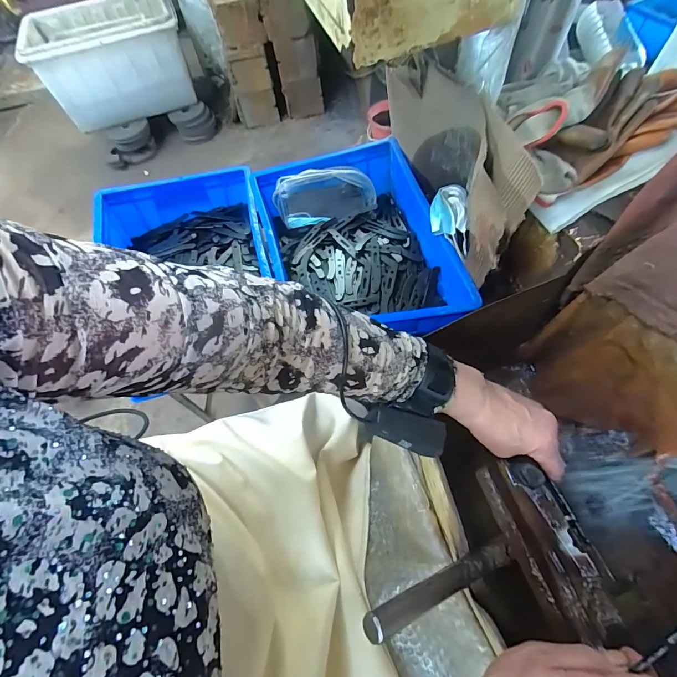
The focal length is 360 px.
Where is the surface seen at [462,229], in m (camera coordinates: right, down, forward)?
(0.205, -0.180, 0.598)

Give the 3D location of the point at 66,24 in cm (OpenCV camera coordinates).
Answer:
(-121.1, -139.8, 161.2)

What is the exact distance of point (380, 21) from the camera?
35.2 cm

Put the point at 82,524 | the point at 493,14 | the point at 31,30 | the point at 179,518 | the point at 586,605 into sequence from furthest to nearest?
1. the point at 31,30
2. the point at 493,14
3. the point at 586,605
4. the point at 179,518
5. the point at 82,524

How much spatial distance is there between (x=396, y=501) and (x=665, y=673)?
0.320m

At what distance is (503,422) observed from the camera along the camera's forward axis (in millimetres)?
356

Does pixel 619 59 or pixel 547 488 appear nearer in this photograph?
pixel 547 488

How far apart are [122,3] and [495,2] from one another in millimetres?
2096

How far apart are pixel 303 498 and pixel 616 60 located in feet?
2.189

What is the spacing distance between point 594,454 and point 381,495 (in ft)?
0.908

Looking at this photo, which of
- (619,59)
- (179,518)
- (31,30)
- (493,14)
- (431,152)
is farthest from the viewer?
(31,30)

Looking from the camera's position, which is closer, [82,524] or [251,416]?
[82,524]

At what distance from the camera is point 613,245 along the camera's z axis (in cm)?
42.0

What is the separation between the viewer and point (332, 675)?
15.96 inches

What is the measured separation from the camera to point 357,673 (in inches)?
16.10

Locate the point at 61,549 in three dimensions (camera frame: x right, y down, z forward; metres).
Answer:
(-0.118, 0.090, 0.155)

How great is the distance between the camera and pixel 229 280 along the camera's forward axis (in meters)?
0.244

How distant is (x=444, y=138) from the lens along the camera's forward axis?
573 mm

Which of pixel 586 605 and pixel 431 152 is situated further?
pixel 431 152

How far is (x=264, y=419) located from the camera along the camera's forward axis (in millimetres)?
577

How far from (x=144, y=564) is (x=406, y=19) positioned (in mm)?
489

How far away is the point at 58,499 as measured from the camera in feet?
0.512

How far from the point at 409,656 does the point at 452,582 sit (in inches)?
7.65
